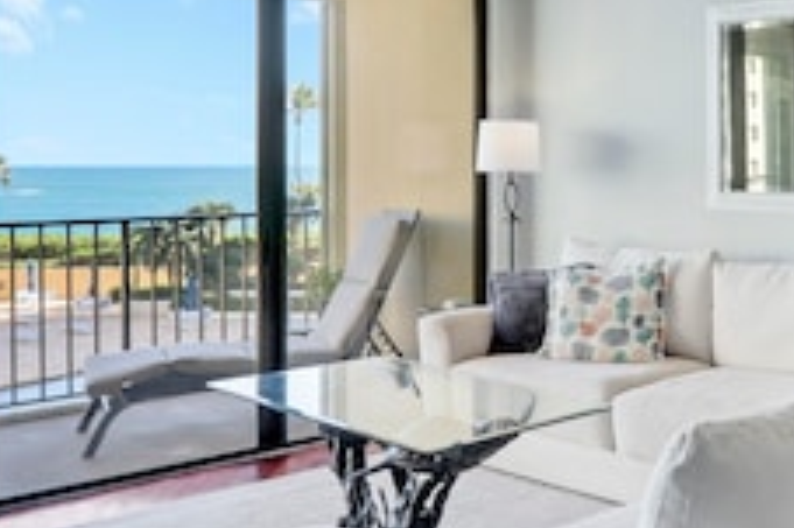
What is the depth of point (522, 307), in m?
4.754
